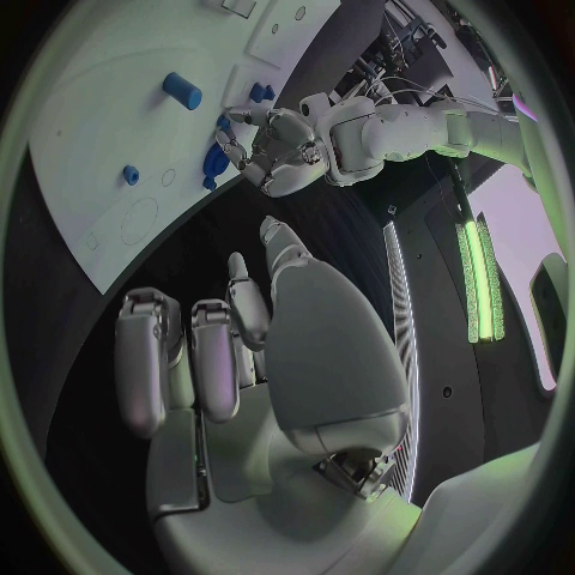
point (413, 268) z-depth = 2.0 metres
point (392, 238) z-depth = 2.5 metres
point (407, 272) z-depth = 2.1 metres
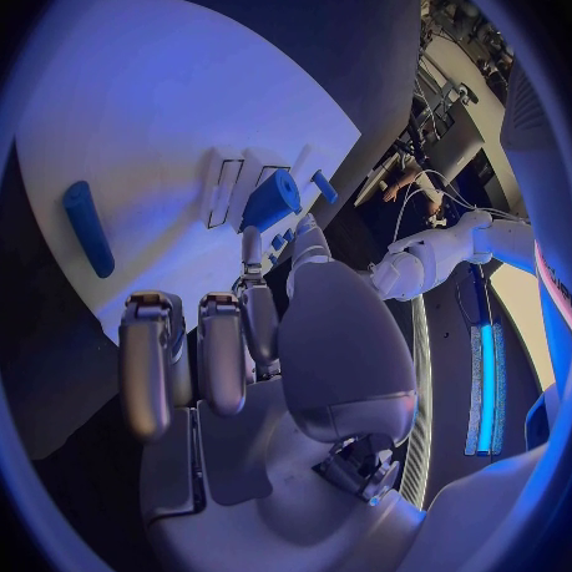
point (135, 281) z-depth = 0.1 metres
point (367, 219) z-depth = 2.4 metres
point (229, 186) z-depth = 0.1 metres
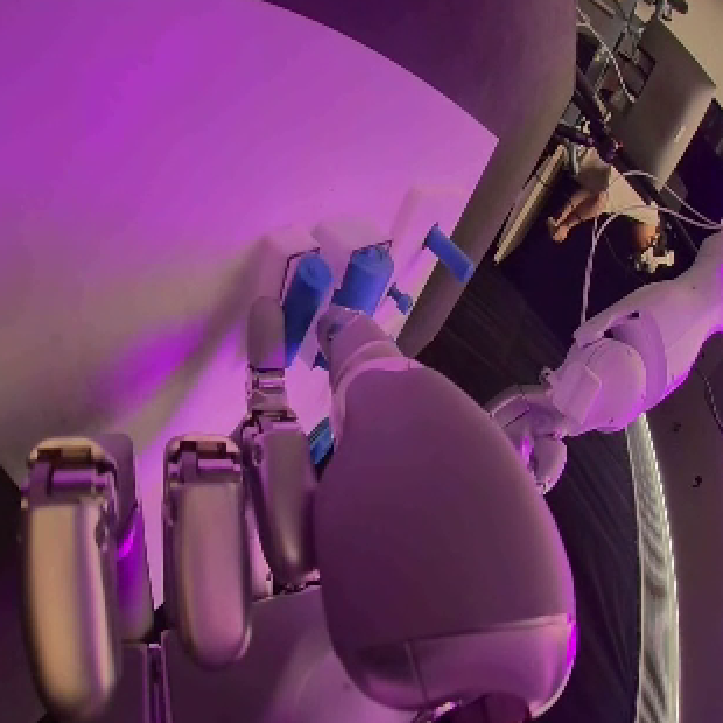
point (406, 225) z-depth = 0.2 metres
point (537, 269) z-depth = 2.4 metres
point (187, 283) z-depth = 0.1 metres
